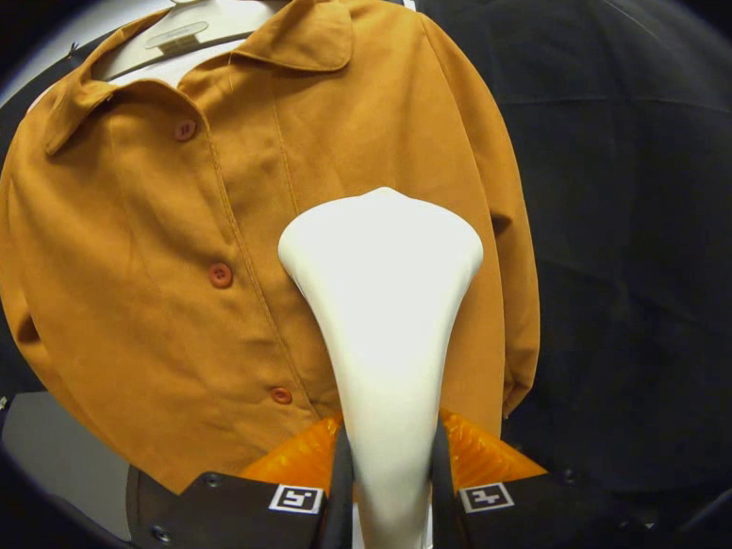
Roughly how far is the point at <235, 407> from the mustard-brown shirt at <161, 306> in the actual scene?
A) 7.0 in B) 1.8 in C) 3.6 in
C) 3.6 in

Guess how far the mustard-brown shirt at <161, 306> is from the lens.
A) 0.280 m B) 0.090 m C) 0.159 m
C) 0.159 m

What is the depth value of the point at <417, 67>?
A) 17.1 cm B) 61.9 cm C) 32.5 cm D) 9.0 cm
A) 17.1 cm

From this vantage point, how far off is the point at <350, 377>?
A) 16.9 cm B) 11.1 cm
B) 11.1 cm

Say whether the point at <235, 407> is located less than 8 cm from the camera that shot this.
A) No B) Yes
A) No

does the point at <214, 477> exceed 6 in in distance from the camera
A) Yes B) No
B) No

